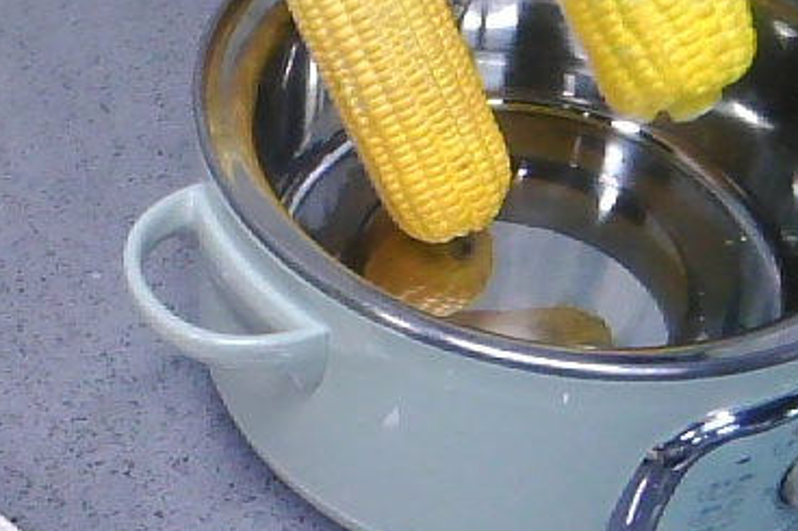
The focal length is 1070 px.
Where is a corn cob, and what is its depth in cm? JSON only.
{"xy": [371, 11], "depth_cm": 35.3}
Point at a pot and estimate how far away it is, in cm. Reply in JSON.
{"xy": [664, 360], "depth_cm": 27.8}
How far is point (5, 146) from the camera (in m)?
0.536
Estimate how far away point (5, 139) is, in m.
0.538
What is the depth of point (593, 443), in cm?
29.3
